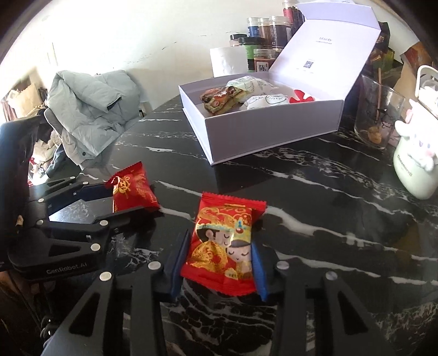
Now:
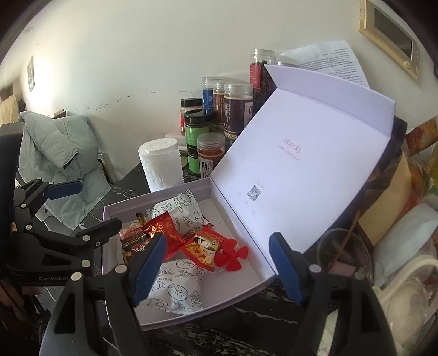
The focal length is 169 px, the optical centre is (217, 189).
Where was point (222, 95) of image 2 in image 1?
[267, 25]
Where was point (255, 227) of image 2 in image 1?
[315, 82]
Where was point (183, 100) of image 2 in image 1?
[231, 36]
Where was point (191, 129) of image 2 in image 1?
[246, 46]
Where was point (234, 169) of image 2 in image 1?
[289, 58]
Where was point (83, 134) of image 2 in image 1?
[125, 84]
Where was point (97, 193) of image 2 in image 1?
hidden
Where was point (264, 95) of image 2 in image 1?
[297, 26]
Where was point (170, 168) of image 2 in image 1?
[239, 58]
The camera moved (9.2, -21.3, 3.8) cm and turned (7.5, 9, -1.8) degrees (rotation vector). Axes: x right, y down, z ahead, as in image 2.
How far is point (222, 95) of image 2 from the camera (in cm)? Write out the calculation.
Match in image 1: (267, 25)
Lens distortion: too large to triangulate
Depth by eye ≈ 33.1 cm
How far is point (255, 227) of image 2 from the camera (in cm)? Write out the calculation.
Match in image 1: (315, 82)
Lens distortion: too large to triangulate
Depth by eye ≈ 23.3 cm
